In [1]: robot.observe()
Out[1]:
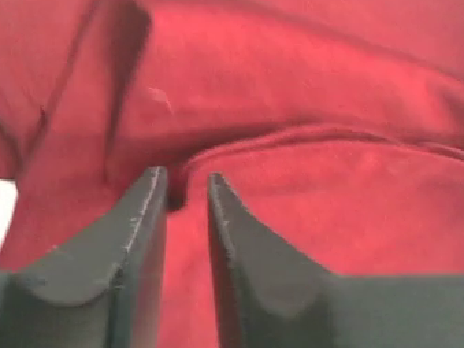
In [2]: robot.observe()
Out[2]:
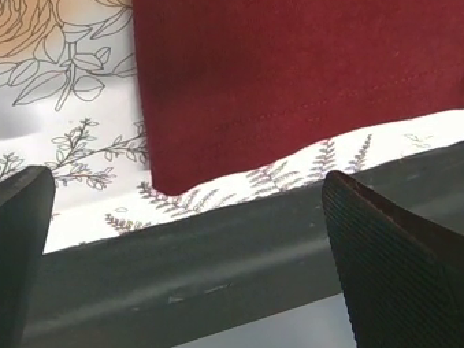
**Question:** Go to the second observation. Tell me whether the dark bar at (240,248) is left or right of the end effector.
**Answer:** right

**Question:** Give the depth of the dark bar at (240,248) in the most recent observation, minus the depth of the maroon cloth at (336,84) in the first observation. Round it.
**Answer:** 0.05m

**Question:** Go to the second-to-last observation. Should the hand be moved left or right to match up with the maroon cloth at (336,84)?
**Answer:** right

